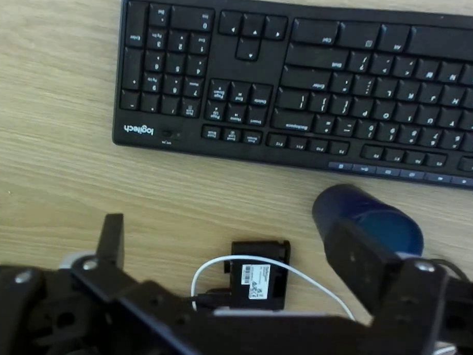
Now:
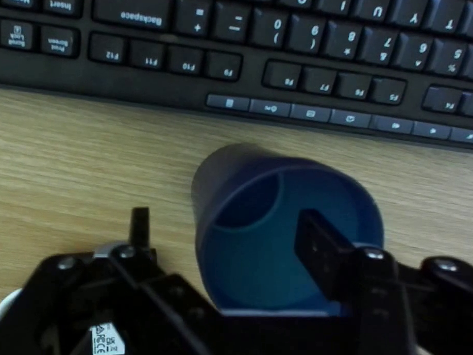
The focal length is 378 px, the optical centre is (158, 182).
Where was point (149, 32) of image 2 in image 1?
[299, 132]
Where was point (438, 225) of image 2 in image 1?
[471, 233]
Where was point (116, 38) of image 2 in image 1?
[282, 136]
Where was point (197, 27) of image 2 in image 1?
[326, 130]
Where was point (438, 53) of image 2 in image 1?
[468, 140]
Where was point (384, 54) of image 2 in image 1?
[433, 142]
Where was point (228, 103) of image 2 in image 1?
[340, 166]
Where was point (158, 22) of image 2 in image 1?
[305, 128]
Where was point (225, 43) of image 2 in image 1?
[340, 136]
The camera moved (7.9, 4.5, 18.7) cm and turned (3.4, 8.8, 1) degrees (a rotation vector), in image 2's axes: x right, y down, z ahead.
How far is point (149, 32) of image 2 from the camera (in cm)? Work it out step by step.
Same point in image 1: (299, 132)
Lens distortion: small
With the camera's turn undone = (299, 132) rotated by (-3.4, -8.8, -1) degrees = (235, 155)
Parallax in y = 155 − 32 = 123 px
Pixels from centre = 155 − 182 = -27 px
Depth = (focal length × move down − pixels from centre × move ahead) / parallax = (378 × 4.5 − (-27) × 18.7) / 123 = (1701 − (-504.9)) / 123 = 2205.9 / 123 = 17.9 cm
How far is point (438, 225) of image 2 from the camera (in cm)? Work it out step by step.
Same point in image 1: (471, 233)
Lens distortion: small
With the camera's turn undone = (471, 233) rotated by (-3.4, -8.8, -1) degrees = (387, 245)
Parallax in x = 387 − 438 = -51 px
Pixels from centre = 387 − 158 = 229 px
Depth = (focal length × move right − pixels from centre × move ahead) / parallax = (378 × 7.9 − 229 × 18.7) / (-51) = (2986.2 − 4282.3) / (-51) = -1296.1 / (-51) = 25.4 cm
